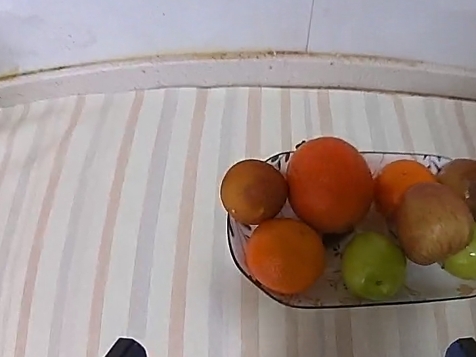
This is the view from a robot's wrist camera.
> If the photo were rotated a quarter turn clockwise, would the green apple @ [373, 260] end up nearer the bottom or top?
bottom
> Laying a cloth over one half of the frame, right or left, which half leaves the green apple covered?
right
